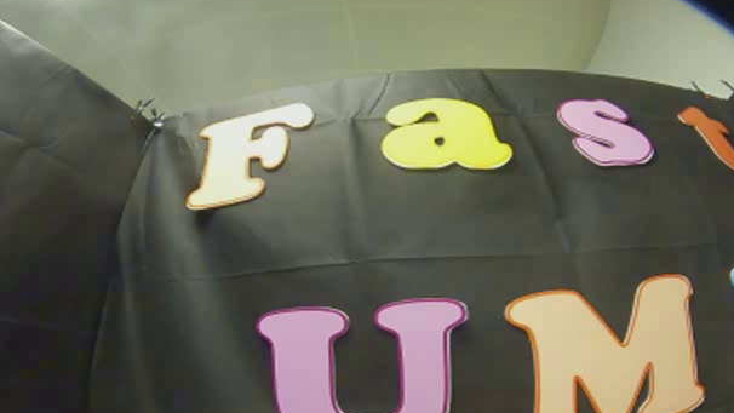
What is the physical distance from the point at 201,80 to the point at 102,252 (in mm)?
709

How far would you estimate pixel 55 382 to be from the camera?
0.39 meters

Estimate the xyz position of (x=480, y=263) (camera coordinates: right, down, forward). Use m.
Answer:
(0.170, 0.088, 0.545)

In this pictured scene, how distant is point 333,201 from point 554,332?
42.5 centimetres

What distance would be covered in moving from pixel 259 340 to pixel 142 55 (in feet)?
3.48

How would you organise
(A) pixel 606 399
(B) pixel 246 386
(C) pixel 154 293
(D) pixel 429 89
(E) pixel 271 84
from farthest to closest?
(E) pixel 271 84 → (D) pixel 429 89 → (C) pixel 154 293 → (B) pixel 246 386 → (A) pixel 606 399

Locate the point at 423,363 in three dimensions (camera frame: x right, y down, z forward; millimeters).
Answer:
(85, 238, 478)

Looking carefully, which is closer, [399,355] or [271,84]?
[399,355]

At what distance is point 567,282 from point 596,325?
83mm

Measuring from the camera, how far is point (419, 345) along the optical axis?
0.49 m

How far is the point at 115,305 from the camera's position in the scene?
0.57 m

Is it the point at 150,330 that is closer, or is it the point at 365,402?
the point at 365,402

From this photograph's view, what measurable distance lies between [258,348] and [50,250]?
1.350ft

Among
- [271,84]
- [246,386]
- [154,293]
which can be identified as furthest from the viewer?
[271,84]

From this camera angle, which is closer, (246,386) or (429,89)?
(246,386)

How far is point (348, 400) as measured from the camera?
19.08 inches

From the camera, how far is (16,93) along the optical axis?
47.1cm

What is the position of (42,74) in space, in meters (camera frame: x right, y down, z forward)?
(-0.647, -0.384, 0.558)

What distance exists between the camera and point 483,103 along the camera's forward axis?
780 mm

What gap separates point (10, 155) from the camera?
43.1cm

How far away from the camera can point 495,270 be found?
0.53 meters

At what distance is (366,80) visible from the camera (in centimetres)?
88.6

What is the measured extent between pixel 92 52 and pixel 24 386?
3.619 ft
